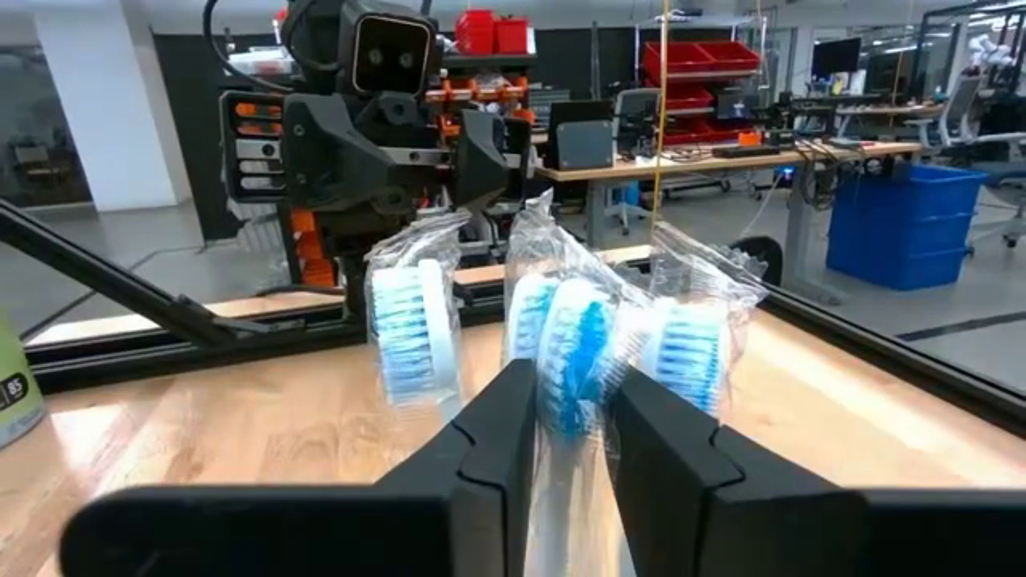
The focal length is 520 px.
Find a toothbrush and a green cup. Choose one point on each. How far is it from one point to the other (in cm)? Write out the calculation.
Toothbrush: pixel (685, 353), depth ≈ 10.3 cm
Green cup: pixel (20, 390), depth ≈ 36.6 cm
Offset across the image ≈ 39.3 cm
Depth offset = 36.6 - 10.3 = 26.3 cm
Distance = √(offset across the image² + depth offset²) = √(39.3² + 26.3²) = 47.3 cm
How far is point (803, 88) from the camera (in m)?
4.85
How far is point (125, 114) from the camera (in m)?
4.50
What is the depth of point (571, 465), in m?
0.10
